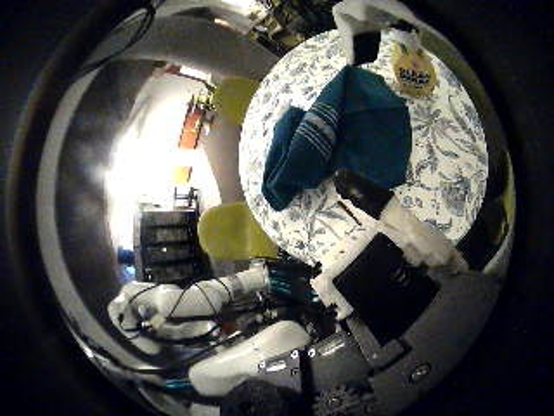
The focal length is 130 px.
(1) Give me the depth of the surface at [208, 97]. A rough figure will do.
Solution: 349 centimetres
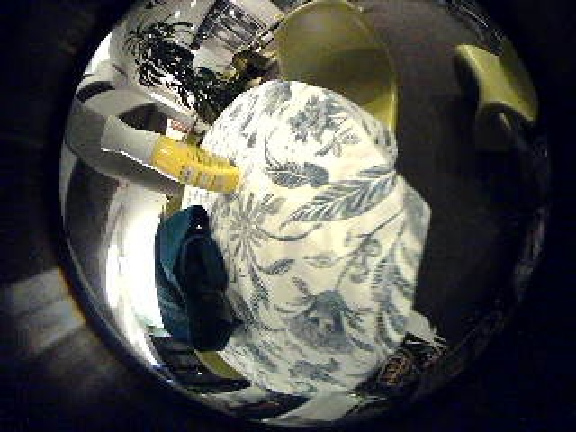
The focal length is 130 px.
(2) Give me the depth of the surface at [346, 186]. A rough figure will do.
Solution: 12 centimetres
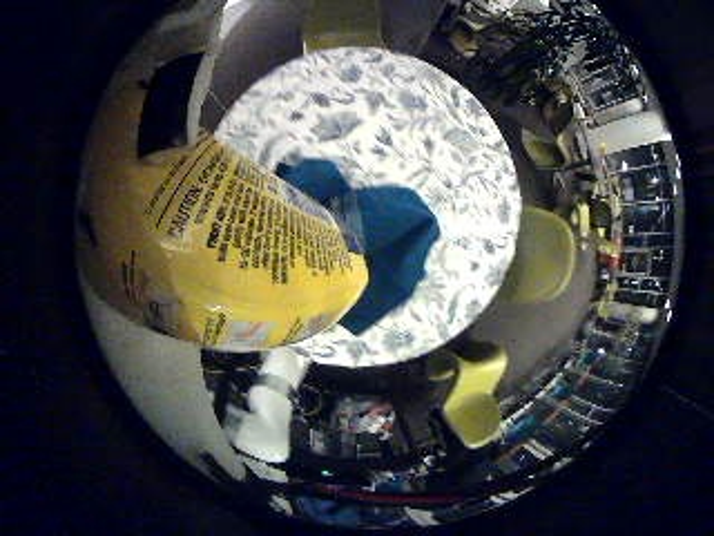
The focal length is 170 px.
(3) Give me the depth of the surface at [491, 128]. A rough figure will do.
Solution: 45 centimetres
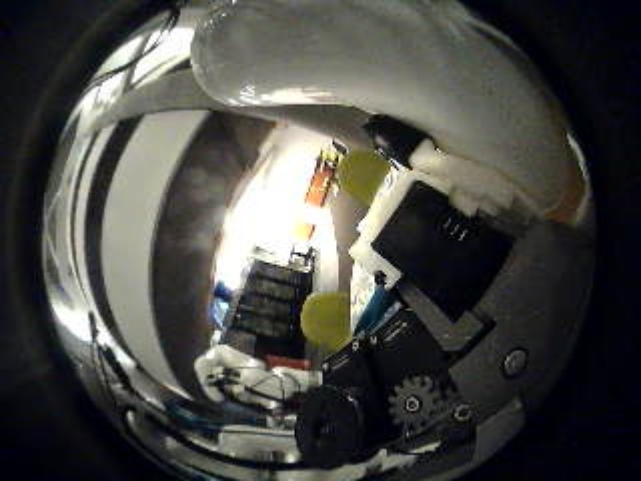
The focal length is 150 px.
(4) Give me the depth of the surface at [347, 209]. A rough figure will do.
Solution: 340 centimetres
